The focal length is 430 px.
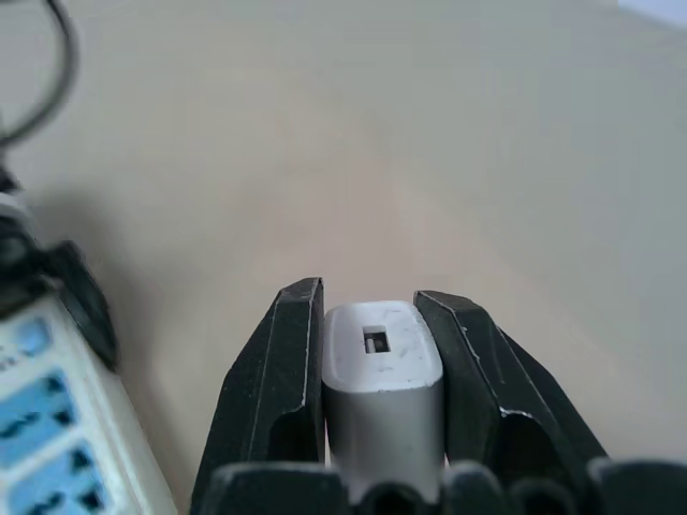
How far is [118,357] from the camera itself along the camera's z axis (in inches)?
9.13

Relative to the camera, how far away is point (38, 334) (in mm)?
213

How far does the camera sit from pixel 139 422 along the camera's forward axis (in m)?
0.209

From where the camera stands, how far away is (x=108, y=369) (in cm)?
21.4

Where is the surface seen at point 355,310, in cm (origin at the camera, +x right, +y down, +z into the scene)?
(0.4, 1.2, 9.5)

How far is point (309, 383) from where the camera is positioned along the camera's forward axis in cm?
6.2

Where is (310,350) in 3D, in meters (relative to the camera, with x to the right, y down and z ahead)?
(-0.004, 0.015, 0.067)

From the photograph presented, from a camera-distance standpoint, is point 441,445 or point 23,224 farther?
point 23,224

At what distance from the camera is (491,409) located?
0.061m

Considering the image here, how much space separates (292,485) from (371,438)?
1.15 inches

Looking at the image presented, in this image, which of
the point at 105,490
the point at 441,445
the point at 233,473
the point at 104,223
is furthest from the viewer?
the point at 104,223

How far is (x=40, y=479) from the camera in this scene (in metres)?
0.168

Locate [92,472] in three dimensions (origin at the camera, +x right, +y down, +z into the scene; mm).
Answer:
(-100, 88, 170)

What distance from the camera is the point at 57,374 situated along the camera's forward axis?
0.647 ft

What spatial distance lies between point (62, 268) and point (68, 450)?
0.098 metres

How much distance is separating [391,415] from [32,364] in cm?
20.4

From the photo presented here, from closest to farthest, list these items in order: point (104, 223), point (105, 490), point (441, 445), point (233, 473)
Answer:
point (233, 473), point (441, 445), point (105, 490), point (104, 223)

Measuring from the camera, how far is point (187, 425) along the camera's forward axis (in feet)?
0.679

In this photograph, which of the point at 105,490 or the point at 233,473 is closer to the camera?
the point at 233,473

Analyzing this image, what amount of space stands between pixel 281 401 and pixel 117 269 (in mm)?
245

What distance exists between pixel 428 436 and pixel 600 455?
0.027m

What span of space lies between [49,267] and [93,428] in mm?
96

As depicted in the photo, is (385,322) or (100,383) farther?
(100,383)
